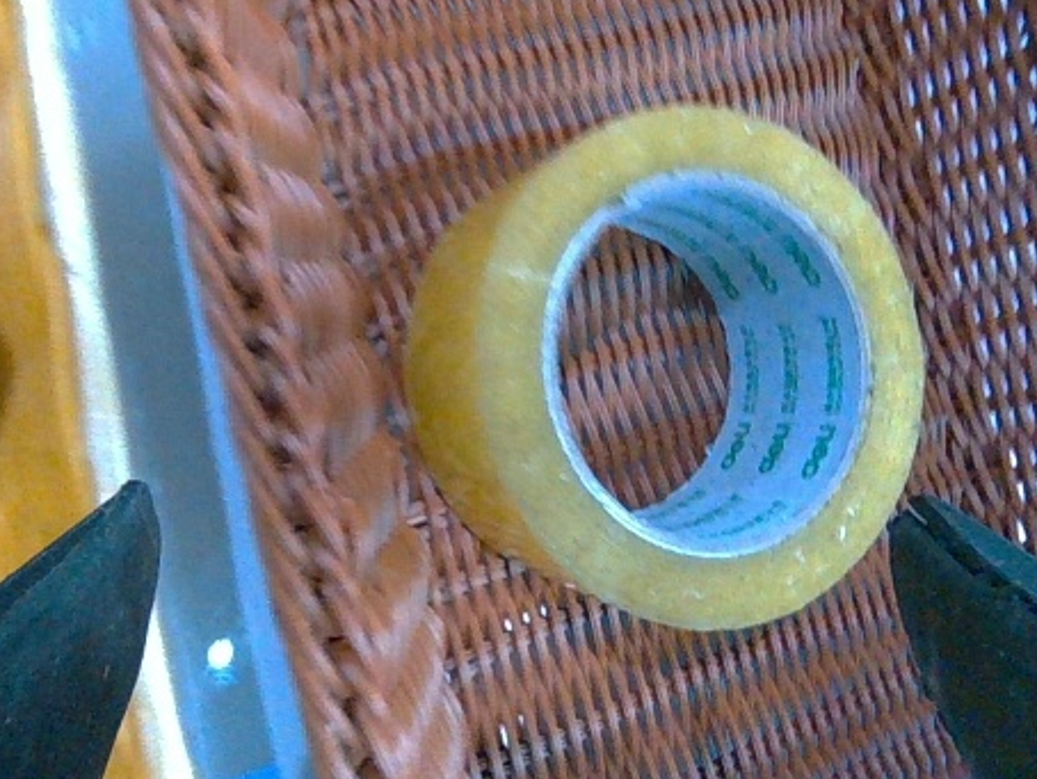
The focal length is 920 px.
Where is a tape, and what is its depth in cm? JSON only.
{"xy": [494, 378], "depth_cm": 17.8}
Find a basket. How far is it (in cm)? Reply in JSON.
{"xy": [272, 113], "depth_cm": 19.5}
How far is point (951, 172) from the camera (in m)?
0.26
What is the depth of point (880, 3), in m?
0.27
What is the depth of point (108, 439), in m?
0.16
